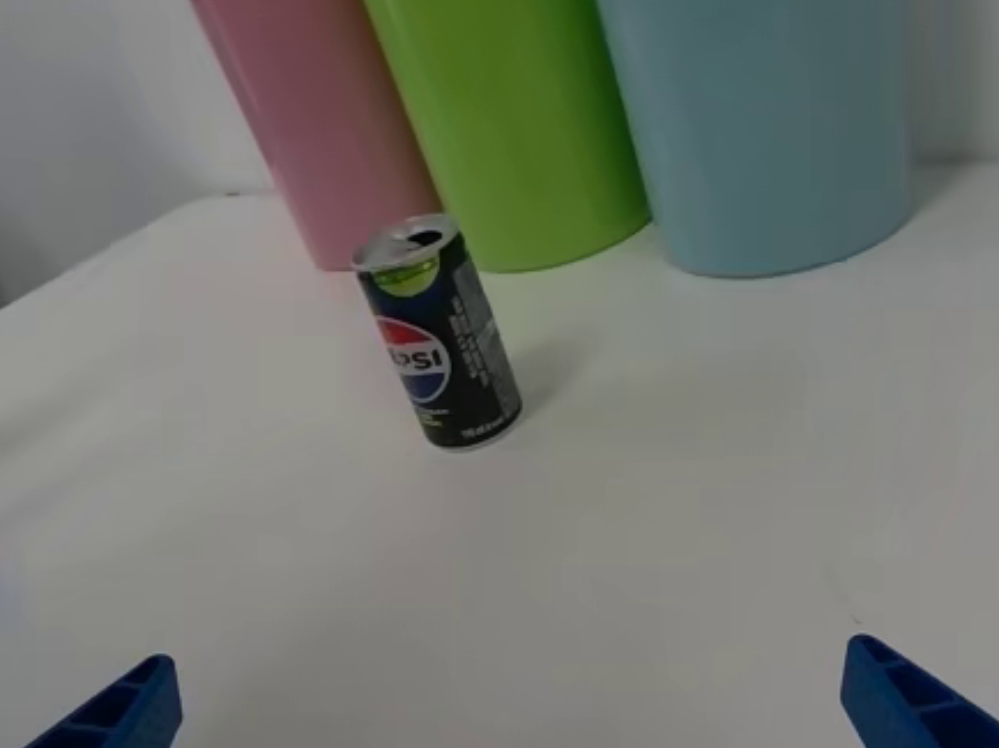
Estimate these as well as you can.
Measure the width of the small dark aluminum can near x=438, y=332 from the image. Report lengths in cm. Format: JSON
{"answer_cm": 5.2}
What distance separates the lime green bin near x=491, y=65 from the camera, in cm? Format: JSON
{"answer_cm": 52.6}
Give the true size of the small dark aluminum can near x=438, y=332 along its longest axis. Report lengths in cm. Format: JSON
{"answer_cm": 11.1}
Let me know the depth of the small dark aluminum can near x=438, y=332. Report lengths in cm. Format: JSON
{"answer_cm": 40.9}
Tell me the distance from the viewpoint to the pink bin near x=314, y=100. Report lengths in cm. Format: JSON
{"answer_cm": 63.1}
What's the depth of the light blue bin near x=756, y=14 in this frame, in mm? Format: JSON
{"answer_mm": 424}
